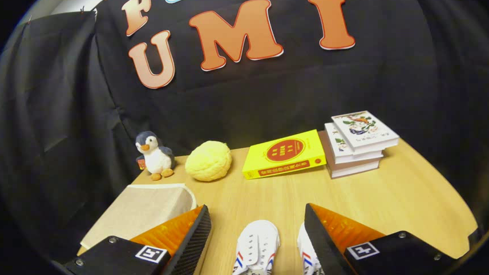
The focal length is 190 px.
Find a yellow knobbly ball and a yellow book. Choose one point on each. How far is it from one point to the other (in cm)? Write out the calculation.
Yellow knobbly ball: pixel (207, 163), depth ≈ 59.7 cm
Yellow book: pixel (286, 154), depth ≈ 57.9 cm
Offset in the image plane ≈ 25.8 cm
Depth offset = 59.7 - 57.9 = 1.8 cm
Total distance = √(offset in the image plane² + depth offset²) = √(25.8² + 1.8²) = 25.9 cm
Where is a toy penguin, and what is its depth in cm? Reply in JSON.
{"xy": [157, 157], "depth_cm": 70.4}
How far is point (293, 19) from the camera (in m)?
0.646
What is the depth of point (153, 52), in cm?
80.6
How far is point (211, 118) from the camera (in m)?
0.916
